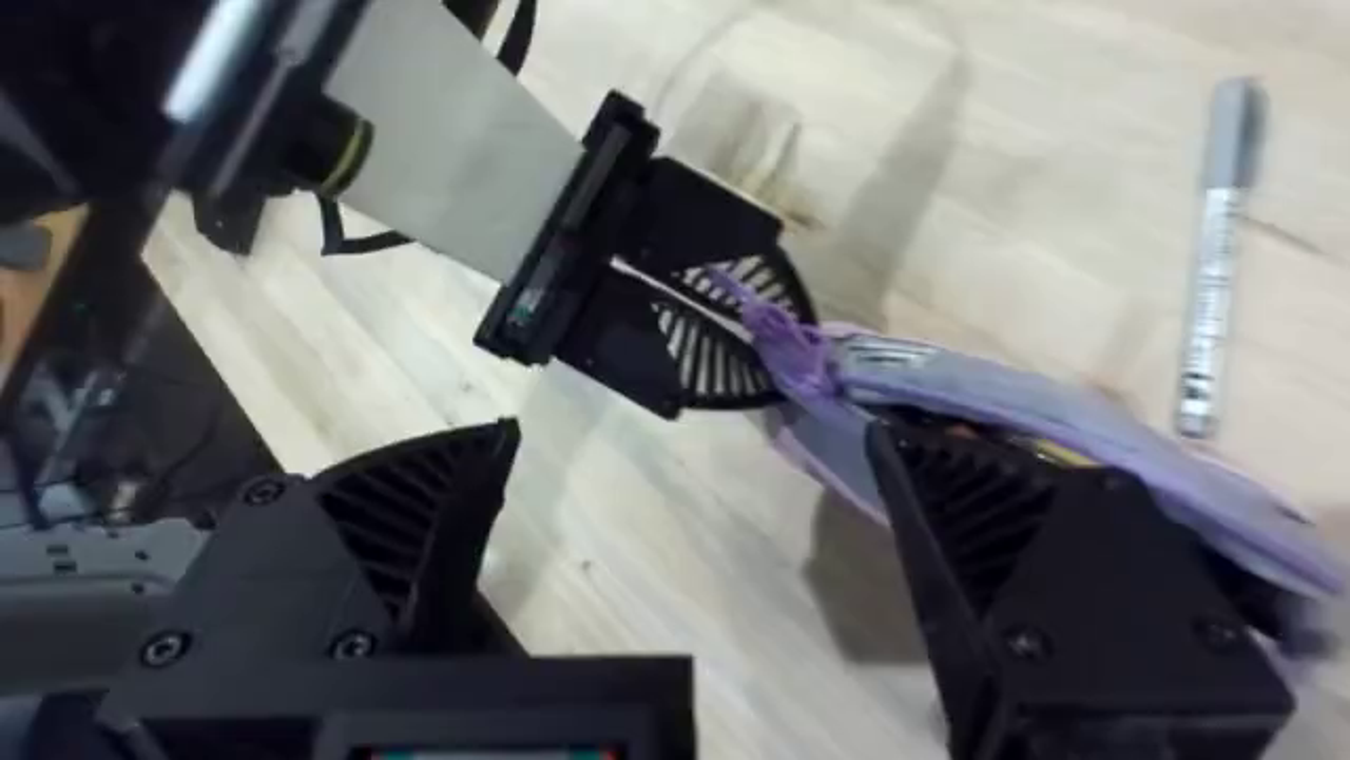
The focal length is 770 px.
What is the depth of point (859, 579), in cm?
36.1
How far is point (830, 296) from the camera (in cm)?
38.9
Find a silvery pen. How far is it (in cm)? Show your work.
Pixel: (1211, 252)
Endpoints: (1192, 438), (1243, 78)
Size in pixels = sqrt((1243 - 1192)**2 + (438 - 78)**2) = 364 px
Actual size ~ 14.4 cm
Depth = focal length * actual size / size in pixels = 770 * 14.4 / 364 = 30.5 cm
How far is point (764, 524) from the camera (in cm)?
38.9
